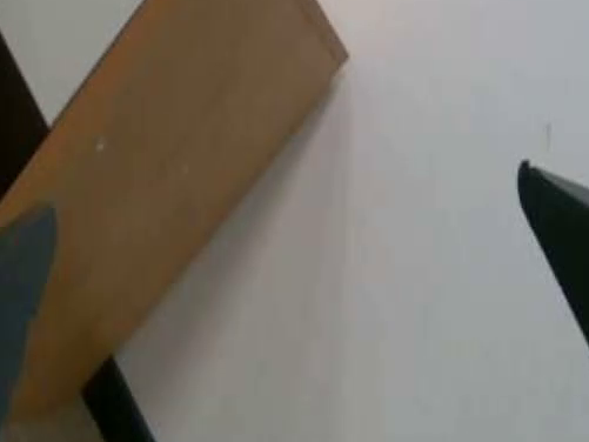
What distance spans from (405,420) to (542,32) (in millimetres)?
318

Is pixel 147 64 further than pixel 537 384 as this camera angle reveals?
No

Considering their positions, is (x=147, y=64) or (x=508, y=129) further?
(x=508, y=129)

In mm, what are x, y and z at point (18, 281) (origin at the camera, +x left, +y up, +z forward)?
(51, -8, 103)

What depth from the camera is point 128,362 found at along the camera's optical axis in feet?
2.275

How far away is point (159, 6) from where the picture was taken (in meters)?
0.323

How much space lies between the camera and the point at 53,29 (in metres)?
0.342

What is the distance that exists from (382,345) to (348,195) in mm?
120

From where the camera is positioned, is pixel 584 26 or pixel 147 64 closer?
pixel 147 64

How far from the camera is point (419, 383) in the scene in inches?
23.53

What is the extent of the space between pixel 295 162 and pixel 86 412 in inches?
13.22

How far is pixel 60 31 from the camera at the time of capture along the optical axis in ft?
1.117

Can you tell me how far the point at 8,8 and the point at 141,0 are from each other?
102mm

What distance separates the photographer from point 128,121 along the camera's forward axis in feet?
1.222

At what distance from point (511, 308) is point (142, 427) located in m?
0.419

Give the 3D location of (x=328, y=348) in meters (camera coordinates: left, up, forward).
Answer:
(-0.034, -0.099, 0.623)

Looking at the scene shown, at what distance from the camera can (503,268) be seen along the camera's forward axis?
0.577m

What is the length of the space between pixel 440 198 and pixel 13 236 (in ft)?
1.733

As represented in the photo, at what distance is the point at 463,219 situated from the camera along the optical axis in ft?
1.926

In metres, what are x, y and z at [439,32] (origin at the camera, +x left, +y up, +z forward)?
(-0.148, 0.147, 0.593)

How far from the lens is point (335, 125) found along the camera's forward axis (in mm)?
621
